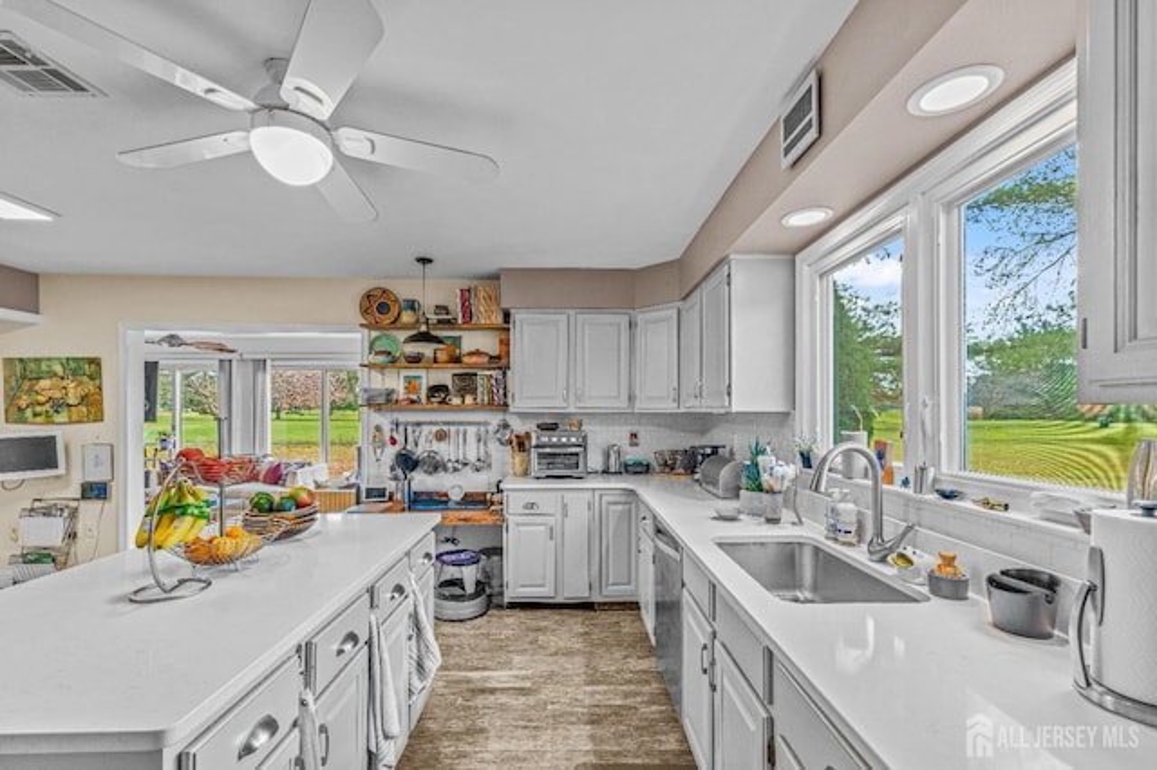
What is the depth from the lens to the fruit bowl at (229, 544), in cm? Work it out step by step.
Edges: (181, 558), (282, 526)
True size across the view ≈ 28.8 cm
Apparent size = √((282 - 181)² + (558 - 526)²) = 106 px
Focal length ≈ 570 px
Distance from the camera = focal length × true size / apparent size = 570 × 28.8 / 106 = 154.9 cm
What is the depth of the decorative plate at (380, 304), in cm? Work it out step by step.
Edges: (358, 306), (401, 306)
True size across the view ≈ 33.5 cm
Apparent size = 401 - 358 = 43 px
Distance from the camera = focal length × true size / apparent size = 570 × 33.5 / 43 = 444.1 cm
